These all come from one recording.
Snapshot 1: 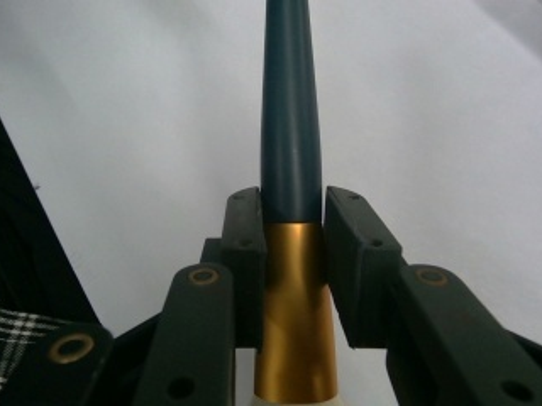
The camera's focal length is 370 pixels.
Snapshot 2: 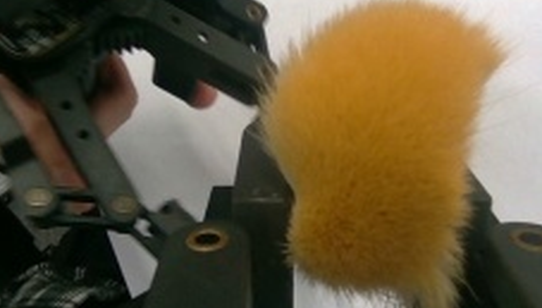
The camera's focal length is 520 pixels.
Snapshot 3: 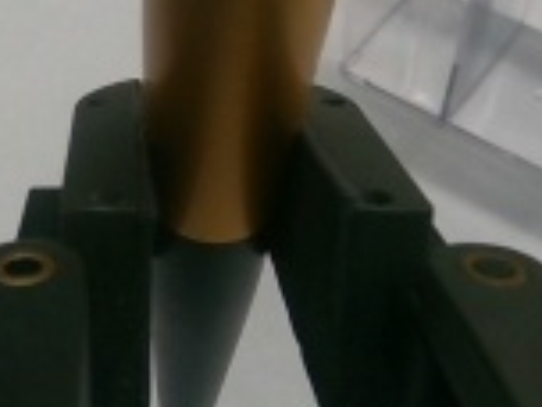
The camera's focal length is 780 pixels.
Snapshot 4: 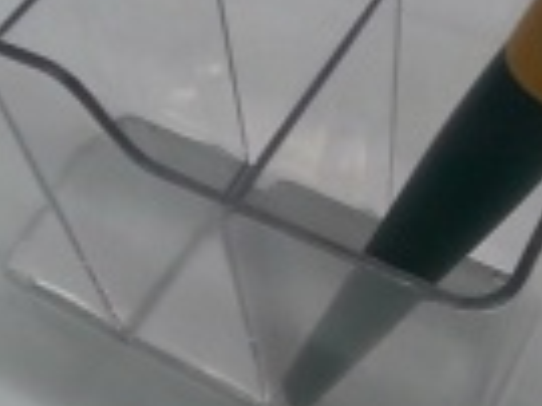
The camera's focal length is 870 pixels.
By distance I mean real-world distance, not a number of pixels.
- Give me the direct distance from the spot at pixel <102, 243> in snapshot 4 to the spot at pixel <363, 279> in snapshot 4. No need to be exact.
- 6 centimetres
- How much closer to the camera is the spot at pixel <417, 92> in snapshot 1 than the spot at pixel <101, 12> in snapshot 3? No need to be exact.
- 12 centimetres
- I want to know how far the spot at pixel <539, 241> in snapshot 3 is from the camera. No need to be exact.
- 25 centimetres
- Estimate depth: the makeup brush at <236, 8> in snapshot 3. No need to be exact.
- 7 centimetres
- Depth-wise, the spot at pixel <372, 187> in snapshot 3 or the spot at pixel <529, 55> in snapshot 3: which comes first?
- the spot at pixel <372, 187> in snapshot 3
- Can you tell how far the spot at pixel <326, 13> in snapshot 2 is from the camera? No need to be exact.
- 33 centimetres
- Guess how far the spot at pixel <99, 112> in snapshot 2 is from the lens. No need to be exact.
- 21 centimetres
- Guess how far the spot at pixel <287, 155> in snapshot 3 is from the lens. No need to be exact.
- 9 centimetres
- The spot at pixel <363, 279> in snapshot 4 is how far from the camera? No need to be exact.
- 12 centimetres
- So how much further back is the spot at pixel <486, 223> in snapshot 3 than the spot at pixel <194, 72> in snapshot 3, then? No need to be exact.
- 18 centimetres
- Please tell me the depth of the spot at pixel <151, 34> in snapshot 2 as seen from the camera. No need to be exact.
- 17 centimetres
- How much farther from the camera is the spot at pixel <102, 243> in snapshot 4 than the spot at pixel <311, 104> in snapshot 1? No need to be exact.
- 6 centimetres
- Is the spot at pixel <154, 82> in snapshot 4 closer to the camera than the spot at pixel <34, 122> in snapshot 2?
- nope
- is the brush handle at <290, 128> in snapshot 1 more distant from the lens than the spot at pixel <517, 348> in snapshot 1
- yep
